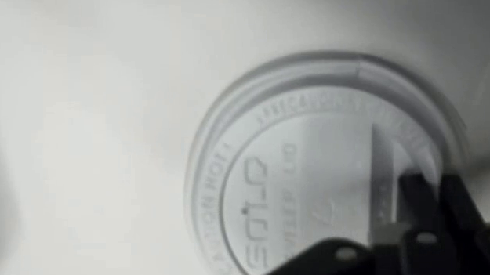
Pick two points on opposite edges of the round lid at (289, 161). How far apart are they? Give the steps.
Real span: about 8.7 cm
Endpoints: (187, 199), (447, 105)
Span in the image = sqrt((447 - 187)^2 + (199 - 105)^2) = 276 px
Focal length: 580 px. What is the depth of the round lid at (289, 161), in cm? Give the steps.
Distance = focal length * real span / span in the image = 580 * 8.7 / 276 = 18.3 cm
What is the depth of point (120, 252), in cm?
19.5
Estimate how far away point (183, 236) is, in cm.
19.2
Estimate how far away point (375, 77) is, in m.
0.172
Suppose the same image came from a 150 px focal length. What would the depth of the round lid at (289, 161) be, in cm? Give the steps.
Distance = focal length * real span / span in the image = 150 * 8.7 / 276 = 4.7 cm
